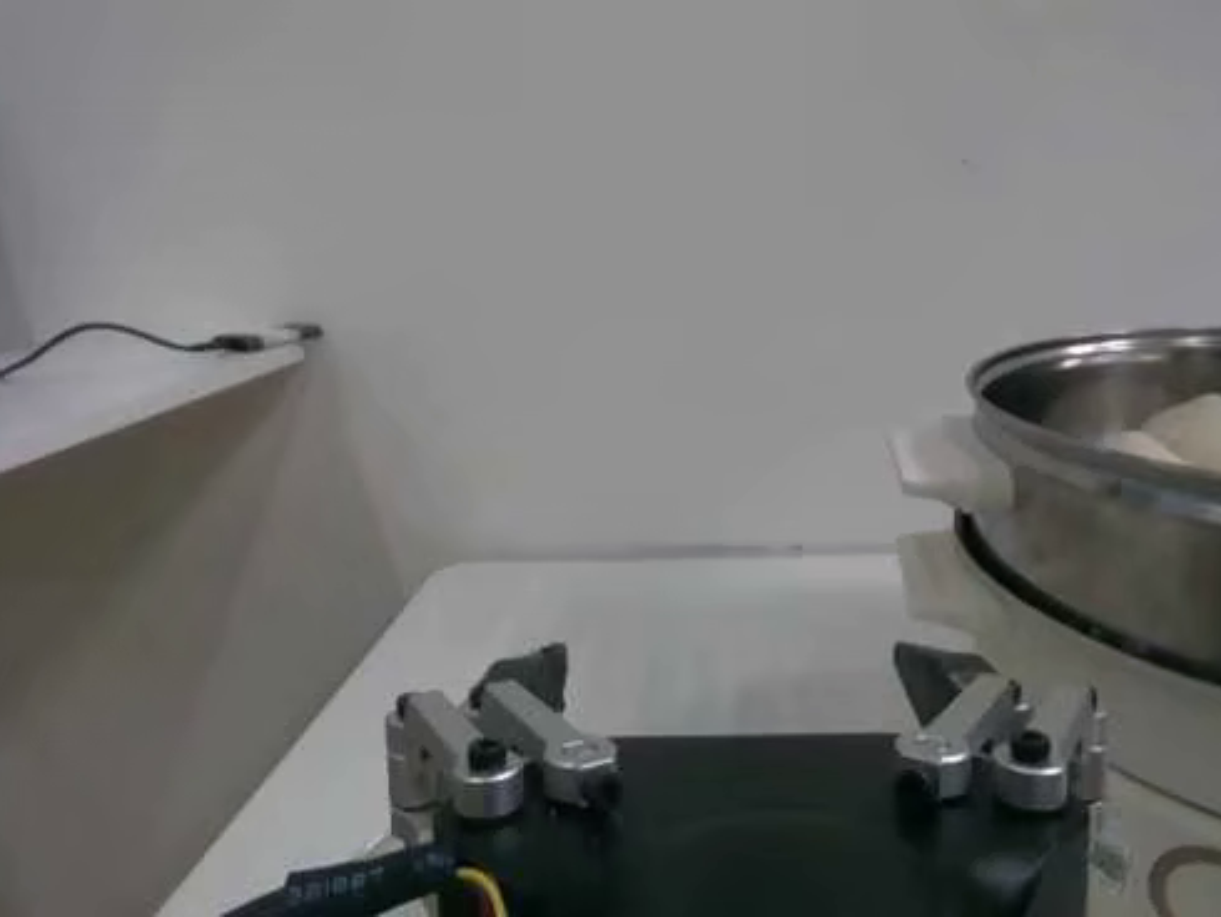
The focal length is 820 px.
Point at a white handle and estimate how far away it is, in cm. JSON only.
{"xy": [950, 469], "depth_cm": 34.5}
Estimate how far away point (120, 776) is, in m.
0.849
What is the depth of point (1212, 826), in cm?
28.6
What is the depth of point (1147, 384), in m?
0.454
